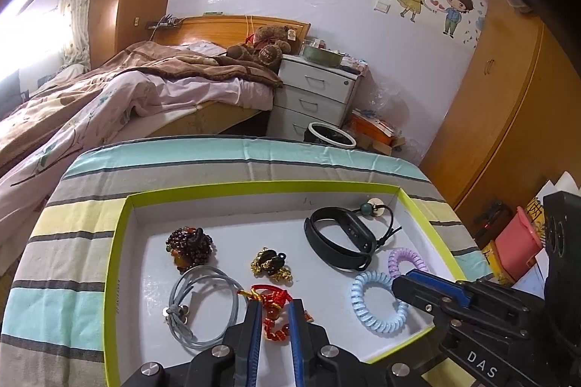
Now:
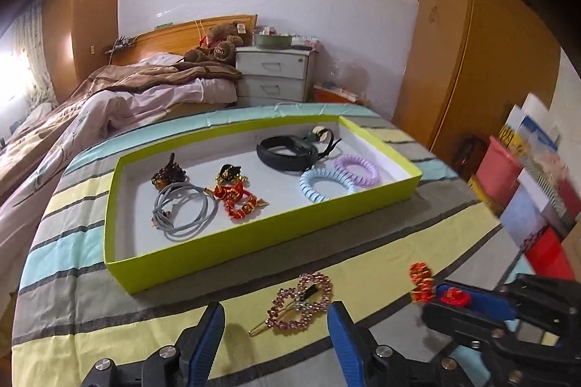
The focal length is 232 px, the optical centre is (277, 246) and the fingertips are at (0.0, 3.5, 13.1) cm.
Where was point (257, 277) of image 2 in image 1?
out of view
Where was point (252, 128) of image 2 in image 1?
[303, 190]
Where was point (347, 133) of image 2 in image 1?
[403, 211]
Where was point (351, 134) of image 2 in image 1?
[407, 214]
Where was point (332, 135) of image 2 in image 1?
[392, 218]
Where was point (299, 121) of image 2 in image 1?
[356, 189]
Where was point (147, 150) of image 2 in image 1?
[167, 193]
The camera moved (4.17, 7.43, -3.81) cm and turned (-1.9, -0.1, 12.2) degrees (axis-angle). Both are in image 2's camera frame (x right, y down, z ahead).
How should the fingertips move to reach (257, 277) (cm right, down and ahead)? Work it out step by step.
Match in image 1: out of view, so can't triangulate
Estimated depth ≈ 15.1 cm
Right of the camera = (x - centre x) · depth / focal length = (257 - 277) · 15.1 / 232 = -1.3 cm
Down from the camera = (y - centre y) · depth / focal length = (277 - 246) · 15.1 / 232 = 2.0 cm
From the fingertips = (right, down, depth) - fingertips = (-1.3, 2.0, 15.1) - (0.0, 3.5, 13.1) = (-1.3, -1.5, 2.0) cm
Between the fingers? no
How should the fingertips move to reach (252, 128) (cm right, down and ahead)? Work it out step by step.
Match in image 1: (303, 190)
Lens distortion: too large to triangulate
Estimated depth ≈ 24.3 cm
Right of the camera ≈ -2.9 cm
Down from the camera ≈ -13.6 cm
From the fingertips = (right, down, depth) - fingertips = (-2.9, -13.6, 24.3) - (0.0, 3.5, 13.1) = (-2.9, -17.1, 11.2) cm
Between the fingers? no
